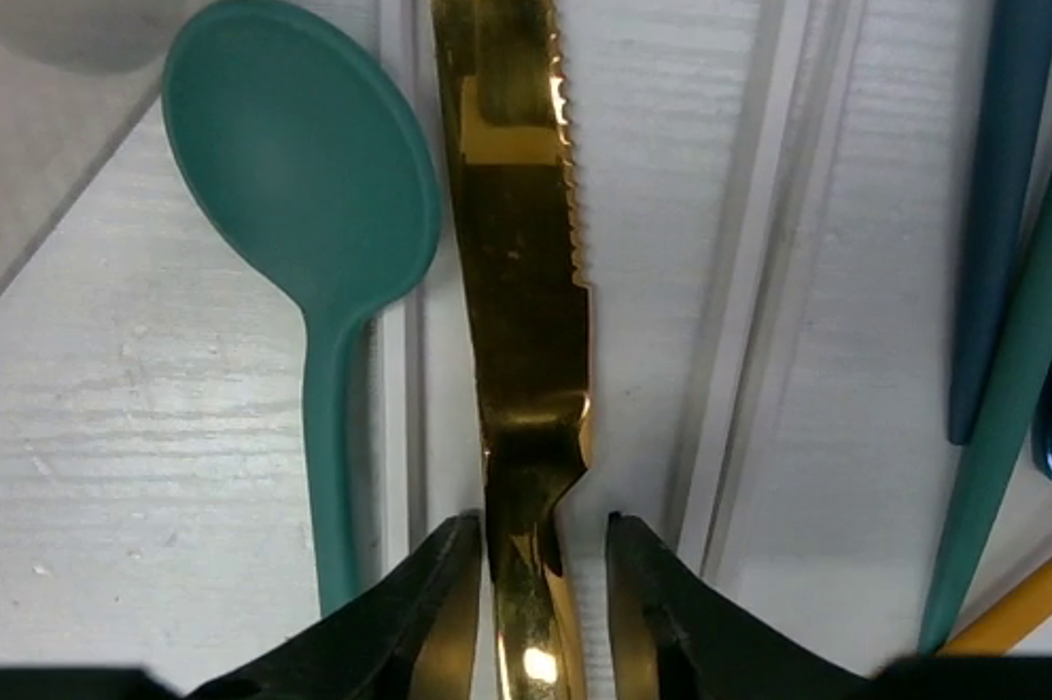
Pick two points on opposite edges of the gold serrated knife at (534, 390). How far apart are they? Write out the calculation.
Actual size ≈ 1.8 cm
Opposite edges: (478, 396), (588, 386)
Size in pixels = √((588 - 478)² + (396 - 386)²) = 110 px
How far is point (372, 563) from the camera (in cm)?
15.3
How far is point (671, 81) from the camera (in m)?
0.120
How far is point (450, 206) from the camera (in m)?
0.127
